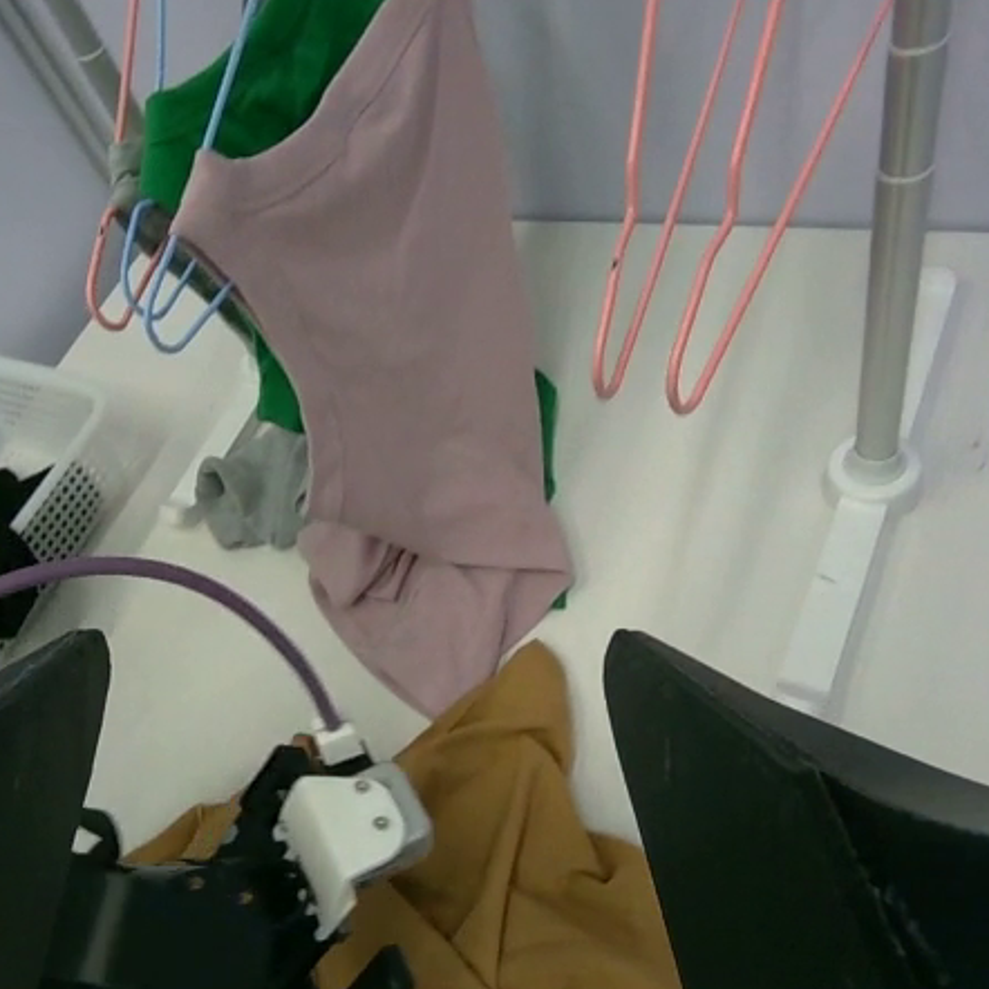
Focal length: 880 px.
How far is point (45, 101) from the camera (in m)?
0.964
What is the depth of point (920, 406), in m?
0.605
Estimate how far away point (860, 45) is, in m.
0.602
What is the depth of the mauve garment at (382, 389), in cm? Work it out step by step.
Physical size ≈ 38.3 cm
Edges: (321, 102), (450, 703)
Size in pixels = √((450 - 321)² + (703 - 102)²) = 615 px
Distance from the camera = focal length × physical size / size in pixels = 880 × 38.3 / 615 = 54.8 cm
